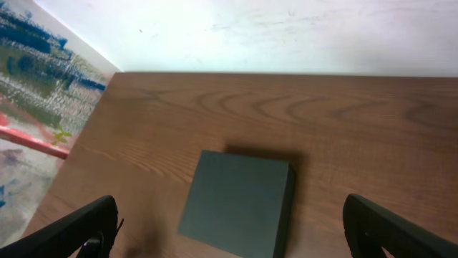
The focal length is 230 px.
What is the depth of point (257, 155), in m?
0.56
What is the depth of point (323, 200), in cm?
46.0
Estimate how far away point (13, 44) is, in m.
0.76
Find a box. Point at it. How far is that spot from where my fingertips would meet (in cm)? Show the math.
Where the fingertips would meet: pixel (226, 213), depth ≈ 9.5 cm
Box: pixel (229, 233), depth ≈ 42.8 cm
Forward = object depth - fingertip depth = 42.8 - 9.5 = 33.3 cm
Right of the fingertips ≈ 0.5 cm
Down from the fingertips ≈ 16.0 cm
Straight-line distance = √(forward² + right² + down²) = √(33.3² + 0.5² + 16.0²) = 36.9 cm
